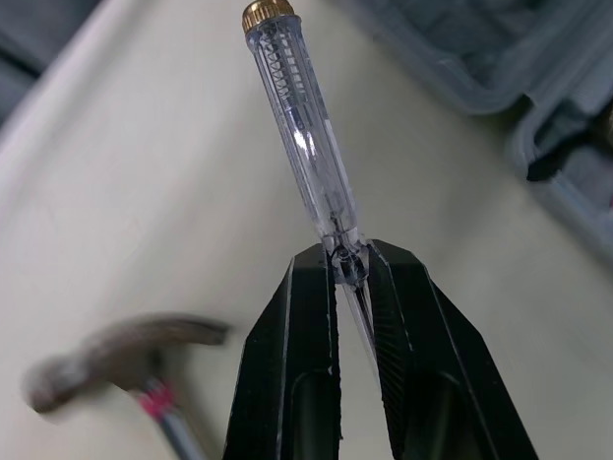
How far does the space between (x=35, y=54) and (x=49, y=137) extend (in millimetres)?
30

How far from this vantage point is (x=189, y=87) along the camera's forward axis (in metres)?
0.151

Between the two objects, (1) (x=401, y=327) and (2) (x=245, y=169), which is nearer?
(1) (x=401, y=327)

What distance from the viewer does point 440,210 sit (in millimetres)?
158

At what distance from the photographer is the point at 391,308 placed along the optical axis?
0.070 meters

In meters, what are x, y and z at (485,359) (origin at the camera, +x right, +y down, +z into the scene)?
(0.029, 0.021, 0.061)

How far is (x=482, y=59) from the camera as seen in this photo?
14.3cm

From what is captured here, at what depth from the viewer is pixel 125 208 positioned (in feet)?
0.512

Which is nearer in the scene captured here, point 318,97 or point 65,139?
point 318,97

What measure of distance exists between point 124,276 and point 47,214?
0.128ft

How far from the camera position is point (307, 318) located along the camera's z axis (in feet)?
0.217

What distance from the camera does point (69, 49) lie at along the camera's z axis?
144mm

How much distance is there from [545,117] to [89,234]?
0.184m

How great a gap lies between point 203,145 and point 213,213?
0.090 ft

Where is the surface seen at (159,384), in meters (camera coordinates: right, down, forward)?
(-0.060, 0.063, 0.156)

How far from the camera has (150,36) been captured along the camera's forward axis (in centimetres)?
14.9
